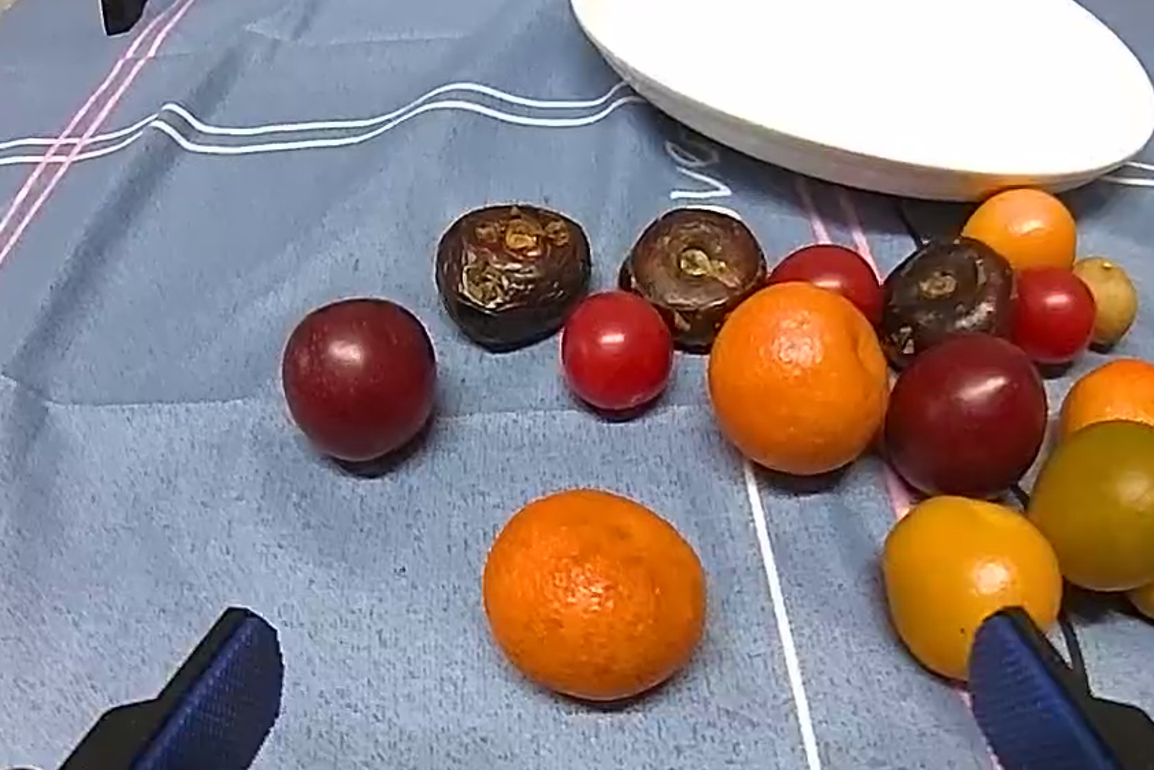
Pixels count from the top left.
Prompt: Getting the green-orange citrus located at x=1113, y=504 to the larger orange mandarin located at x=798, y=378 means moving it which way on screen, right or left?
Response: Left

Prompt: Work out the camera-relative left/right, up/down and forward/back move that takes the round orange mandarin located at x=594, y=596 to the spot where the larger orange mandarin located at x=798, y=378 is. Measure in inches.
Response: 1.7 inches right; 1.6 inches up; 1.3 inches forward

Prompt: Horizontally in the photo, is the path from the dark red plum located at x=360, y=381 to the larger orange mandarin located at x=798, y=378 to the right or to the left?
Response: Right

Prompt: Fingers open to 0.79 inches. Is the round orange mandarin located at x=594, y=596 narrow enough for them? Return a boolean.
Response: False

